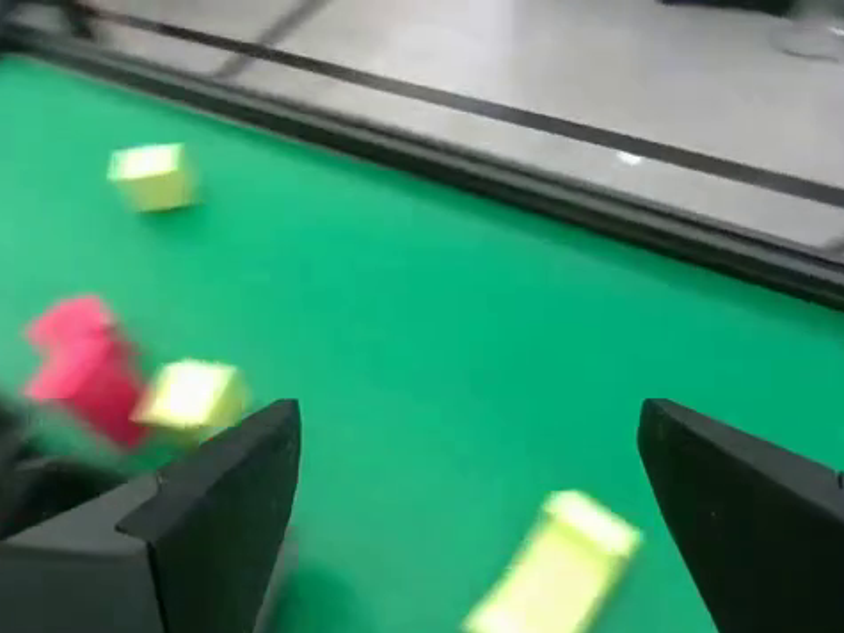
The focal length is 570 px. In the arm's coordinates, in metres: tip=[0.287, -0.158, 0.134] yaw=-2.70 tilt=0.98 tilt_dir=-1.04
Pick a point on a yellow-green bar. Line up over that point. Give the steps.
Yellow-green bar: at (551, 569)
Going straight down, the gripper lands at: (493, 579)
Offset right in the picture ~ 0.021 m
Offset up in the picture ~ 0.000 m
Picture right, in the arm's axes = (cos(yaw), sin(yaw)) = (cos(-2.70), sin(-2.70)) = (-0.904, -0.427)
Picture up, in the arm's axes = (-sin(yaw), cos(yaw)) = (0.427, -0.904)
Move = offset right * picture right + offset up * picture up = 0.021 * (-0.904, -0.427) + 0.000 * (0.427, -0.904) = (-0.019, -0.009) m
New position = tip + move = (0.287, -0.158) + (-0.019, -0.009) = (0.268, -0.167) m
Distance to move = sqrt((-0.019)**2 + (-0.009)**2) = 0.021 m
Lined up before moving (within 0.02 m)? 0.021 >= 0.02, so no
